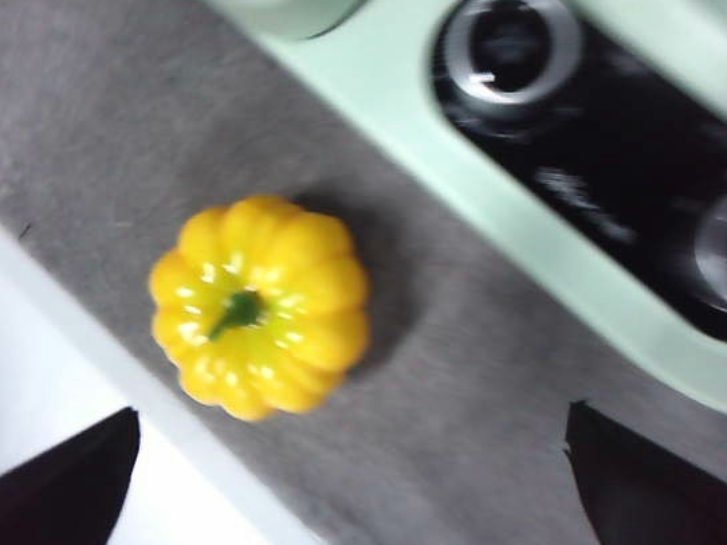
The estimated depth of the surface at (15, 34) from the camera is 28.4 centimetres.
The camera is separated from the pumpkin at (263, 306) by 20.8 centimetres.
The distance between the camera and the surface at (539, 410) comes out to 23.8 centimetres.
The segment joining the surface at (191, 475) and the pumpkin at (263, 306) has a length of 10.9 centimetres.
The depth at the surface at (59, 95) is 28.0 centimetres.
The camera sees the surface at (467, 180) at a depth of 19.0 centimetres.
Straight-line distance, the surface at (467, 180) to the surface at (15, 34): 23.3 centimetres.
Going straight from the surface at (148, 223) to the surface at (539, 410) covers 18.6 centimetres.
